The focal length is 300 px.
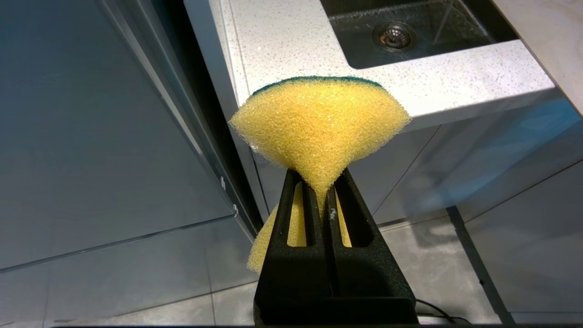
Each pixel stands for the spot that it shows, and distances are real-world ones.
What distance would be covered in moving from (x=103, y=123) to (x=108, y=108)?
0.64 inches

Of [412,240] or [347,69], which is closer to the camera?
[347,69]

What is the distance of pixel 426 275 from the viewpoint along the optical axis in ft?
3.627

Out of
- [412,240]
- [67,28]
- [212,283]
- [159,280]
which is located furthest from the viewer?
[412,240]

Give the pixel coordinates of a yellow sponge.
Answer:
(319, 123)

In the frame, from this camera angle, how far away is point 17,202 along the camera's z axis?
9.62 inches

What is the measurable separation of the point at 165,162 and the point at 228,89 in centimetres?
9.6

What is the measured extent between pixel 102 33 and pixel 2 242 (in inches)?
12.10

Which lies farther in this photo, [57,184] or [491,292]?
[491,292]

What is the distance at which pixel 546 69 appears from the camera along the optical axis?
18.03 inches

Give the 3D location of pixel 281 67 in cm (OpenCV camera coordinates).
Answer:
(-1.6, -13.8, 40.4)

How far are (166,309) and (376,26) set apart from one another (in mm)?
1174

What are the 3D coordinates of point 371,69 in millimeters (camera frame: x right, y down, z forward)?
(116, -145, 436)

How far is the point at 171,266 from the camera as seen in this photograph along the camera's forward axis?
0.563 meters

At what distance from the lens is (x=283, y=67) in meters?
0.404

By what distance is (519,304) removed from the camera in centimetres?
92.1

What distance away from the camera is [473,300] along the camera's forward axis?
41.85 inches

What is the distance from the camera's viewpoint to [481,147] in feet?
1.984
